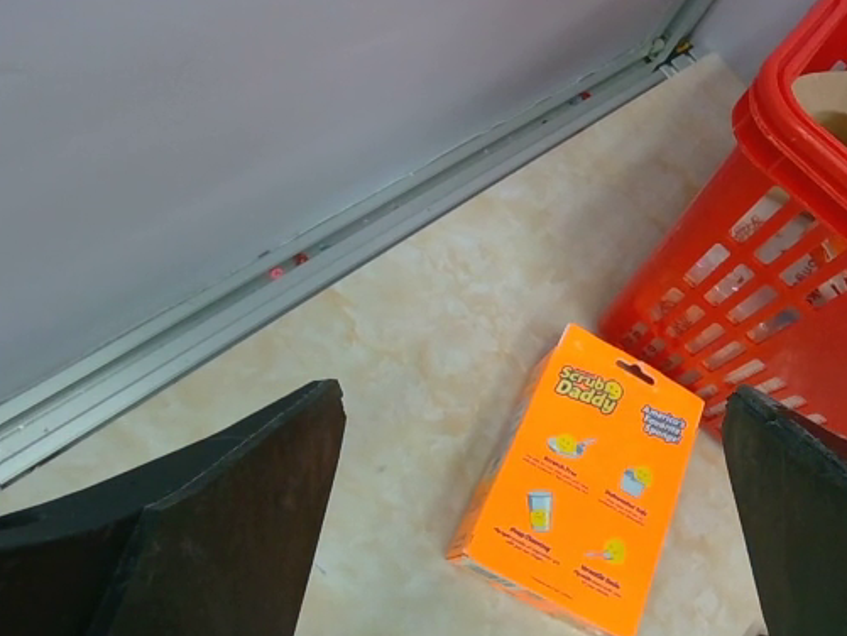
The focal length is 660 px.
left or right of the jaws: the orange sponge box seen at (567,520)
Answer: right
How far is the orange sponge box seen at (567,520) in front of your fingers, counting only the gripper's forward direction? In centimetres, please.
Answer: Roughly 6 centimetres ahead of the tips.
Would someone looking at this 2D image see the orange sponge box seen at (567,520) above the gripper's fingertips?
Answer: No.
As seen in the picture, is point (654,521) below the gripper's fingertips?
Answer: Yes.
